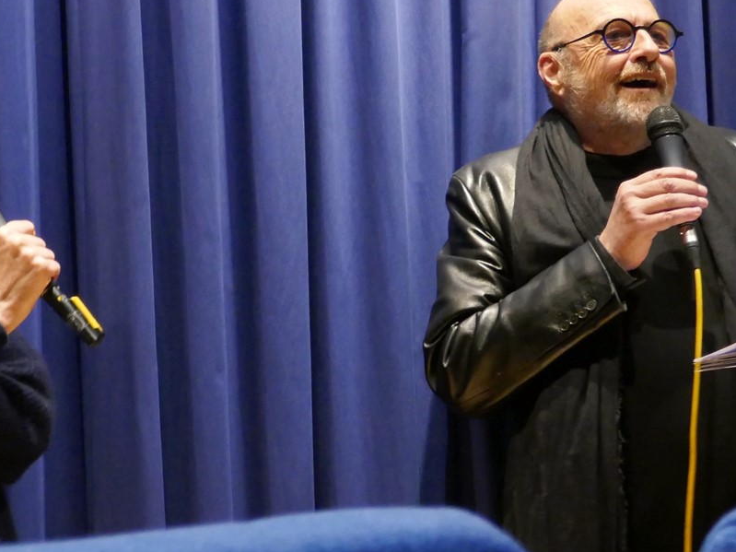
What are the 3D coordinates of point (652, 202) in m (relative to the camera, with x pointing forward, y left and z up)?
(2.17, -0.47, 0.12)

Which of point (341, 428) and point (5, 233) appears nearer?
point (5, 233)

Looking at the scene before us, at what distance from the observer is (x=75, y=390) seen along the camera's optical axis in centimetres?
238

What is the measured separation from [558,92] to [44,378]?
1.23 m

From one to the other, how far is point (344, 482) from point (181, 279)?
19.9 inches

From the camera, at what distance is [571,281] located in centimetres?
219

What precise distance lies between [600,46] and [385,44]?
1.38ft

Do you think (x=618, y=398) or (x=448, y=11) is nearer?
(x=618, y=398)

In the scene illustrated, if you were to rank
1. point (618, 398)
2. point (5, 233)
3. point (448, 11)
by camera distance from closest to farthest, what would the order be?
1. point (5, 233)
2. point (618, 398)
3. point (448, 11)

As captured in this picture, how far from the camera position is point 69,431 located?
7.77 ft

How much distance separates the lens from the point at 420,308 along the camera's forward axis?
2586 millimetres

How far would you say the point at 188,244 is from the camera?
2410mm

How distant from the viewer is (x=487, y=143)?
266 cm

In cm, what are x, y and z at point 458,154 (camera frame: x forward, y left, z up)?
(271, -19, 25)

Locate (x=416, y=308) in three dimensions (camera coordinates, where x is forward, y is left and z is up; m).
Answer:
(2.58, -0.10, -0.06)

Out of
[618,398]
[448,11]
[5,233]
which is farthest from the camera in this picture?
[448,11]

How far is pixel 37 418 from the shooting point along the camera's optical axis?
181 cm

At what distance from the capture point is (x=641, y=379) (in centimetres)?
230

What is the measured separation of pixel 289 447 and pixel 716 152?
100 cm

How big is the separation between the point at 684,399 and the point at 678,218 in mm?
343

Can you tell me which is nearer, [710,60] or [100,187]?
[100,187]

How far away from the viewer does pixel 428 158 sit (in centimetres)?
263

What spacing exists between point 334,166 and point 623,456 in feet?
2.59
